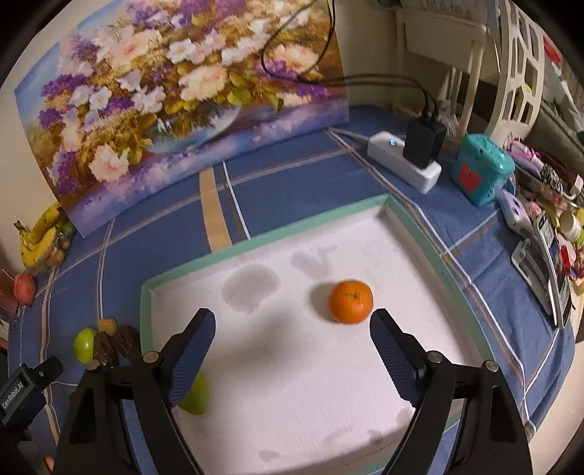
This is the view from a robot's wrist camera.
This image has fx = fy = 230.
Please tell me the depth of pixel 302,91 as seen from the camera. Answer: 311 millimetres
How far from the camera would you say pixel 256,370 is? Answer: 175 millimetres
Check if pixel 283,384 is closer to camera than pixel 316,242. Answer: Yes
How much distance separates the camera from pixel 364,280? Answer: 209 millimetres
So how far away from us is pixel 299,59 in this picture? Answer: 269 millimetres
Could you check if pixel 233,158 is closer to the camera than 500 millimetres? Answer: Yes
